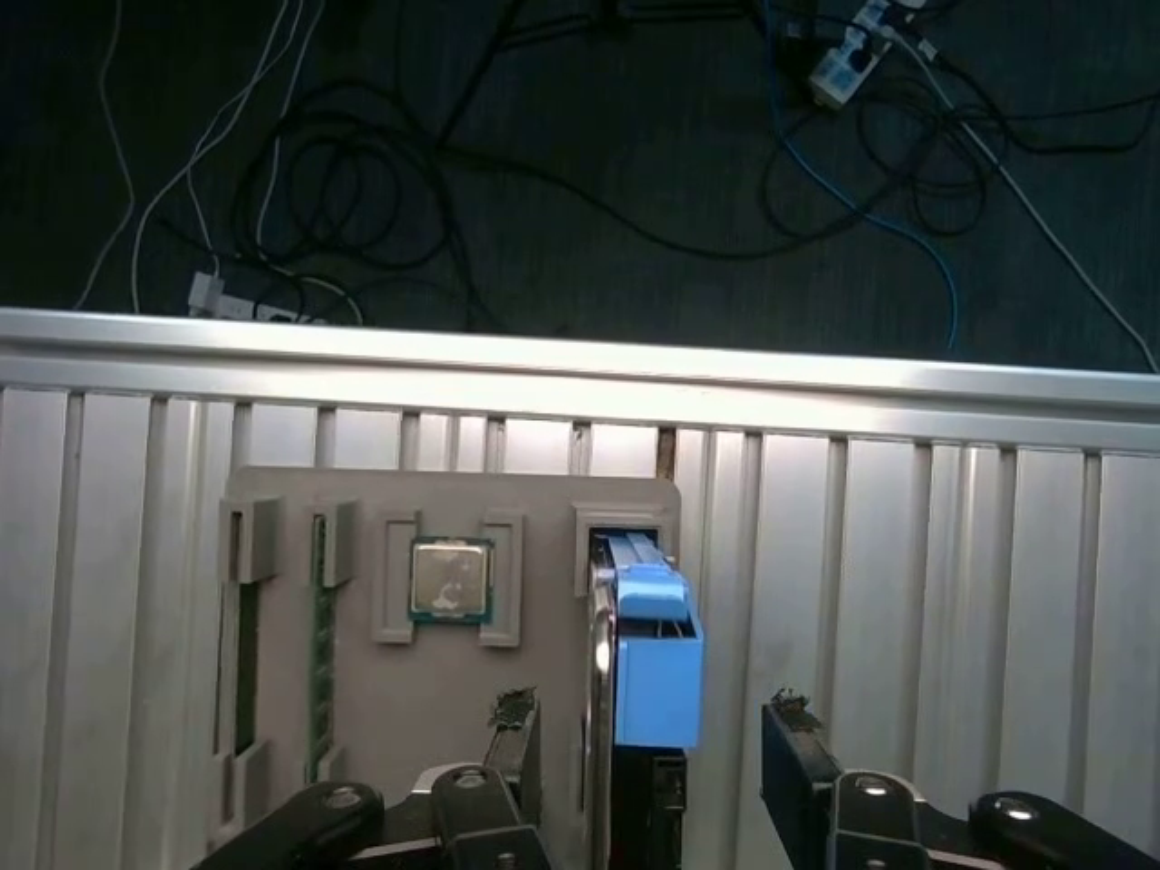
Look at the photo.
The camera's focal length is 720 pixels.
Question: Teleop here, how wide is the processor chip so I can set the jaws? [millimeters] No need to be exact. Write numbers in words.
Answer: thirty-six millimetres

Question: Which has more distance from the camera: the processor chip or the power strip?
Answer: the power strip

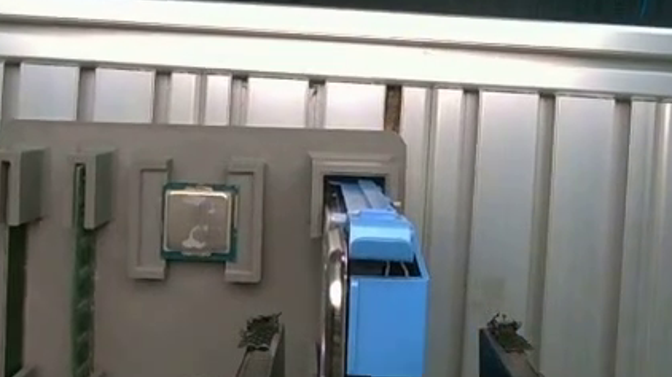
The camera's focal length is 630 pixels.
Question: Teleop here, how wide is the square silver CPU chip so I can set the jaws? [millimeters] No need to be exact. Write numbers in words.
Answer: thirty-five millimetres

